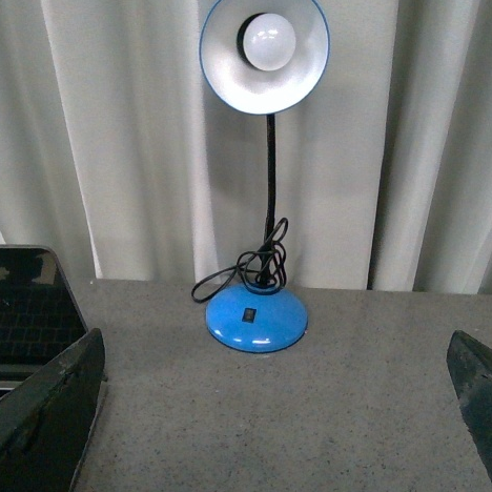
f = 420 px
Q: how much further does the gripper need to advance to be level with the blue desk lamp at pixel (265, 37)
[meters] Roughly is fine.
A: 0.33
